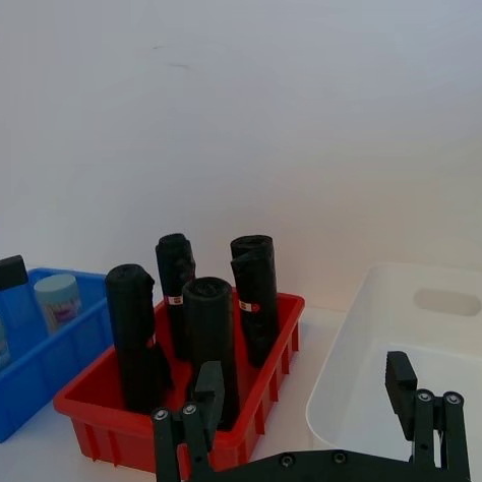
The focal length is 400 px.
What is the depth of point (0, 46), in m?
0.61
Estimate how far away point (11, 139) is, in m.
0.67
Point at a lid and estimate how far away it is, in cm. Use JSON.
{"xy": [56, 289], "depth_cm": 51.3}
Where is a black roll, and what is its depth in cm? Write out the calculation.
Pixel: (252, 251)
Edges: (239, 302), (276, 299)
Apparent size = √((276 - 239)² + (302 - 299)²) = 37 px
Actual size ≈ 4.2 cm
Distance = focal length × actual size / apparent size = 400 × 4.2 / 37 = 45.4 cm
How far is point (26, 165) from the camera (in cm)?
67.9
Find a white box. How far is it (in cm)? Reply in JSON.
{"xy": [481, 336], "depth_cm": 48.4}
